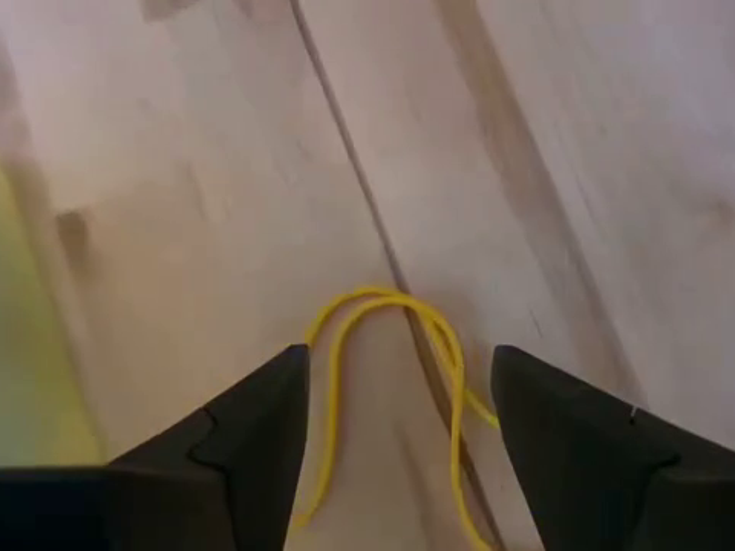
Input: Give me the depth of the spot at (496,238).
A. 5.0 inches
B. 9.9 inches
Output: A.
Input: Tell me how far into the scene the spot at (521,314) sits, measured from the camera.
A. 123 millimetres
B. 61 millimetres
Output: A.
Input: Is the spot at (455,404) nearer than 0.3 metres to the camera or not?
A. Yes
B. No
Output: A.
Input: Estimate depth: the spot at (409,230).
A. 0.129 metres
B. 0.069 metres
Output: A.
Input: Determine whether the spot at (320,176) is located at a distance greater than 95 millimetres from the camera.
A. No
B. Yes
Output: B.
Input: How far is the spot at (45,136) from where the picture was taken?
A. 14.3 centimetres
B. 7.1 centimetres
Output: A.
